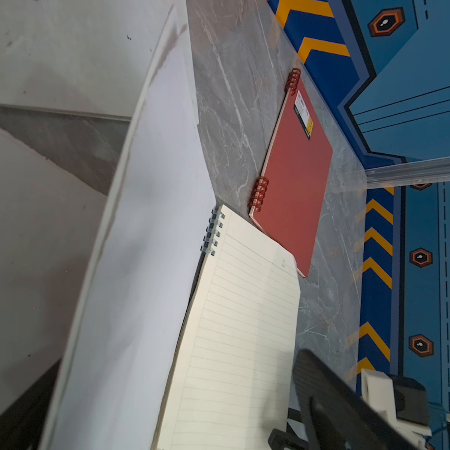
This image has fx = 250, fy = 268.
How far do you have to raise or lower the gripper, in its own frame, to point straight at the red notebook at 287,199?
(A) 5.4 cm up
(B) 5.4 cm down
B
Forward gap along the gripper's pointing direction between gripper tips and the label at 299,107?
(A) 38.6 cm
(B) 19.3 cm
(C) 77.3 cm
A
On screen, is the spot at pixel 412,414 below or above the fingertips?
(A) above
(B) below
B
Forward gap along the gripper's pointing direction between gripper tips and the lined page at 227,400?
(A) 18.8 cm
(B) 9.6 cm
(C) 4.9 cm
B
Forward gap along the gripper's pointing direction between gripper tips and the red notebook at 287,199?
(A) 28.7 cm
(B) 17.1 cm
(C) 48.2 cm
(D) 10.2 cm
A
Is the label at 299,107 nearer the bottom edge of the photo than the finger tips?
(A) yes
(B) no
B
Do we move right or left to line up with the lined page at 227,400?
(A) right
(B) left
A
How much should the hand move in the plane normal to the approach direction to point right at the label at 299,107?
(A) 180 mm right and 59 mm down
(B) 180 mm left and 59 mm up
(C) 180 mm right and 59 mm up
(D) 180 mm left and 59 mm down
C
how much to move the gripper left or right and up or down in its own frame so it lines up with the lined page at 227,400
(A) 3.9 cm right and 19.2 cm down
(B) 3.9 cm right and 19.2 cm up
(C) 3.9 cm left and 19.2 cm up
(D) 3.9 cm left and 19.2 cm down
A
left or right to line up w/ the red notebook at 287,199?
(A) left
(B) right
B
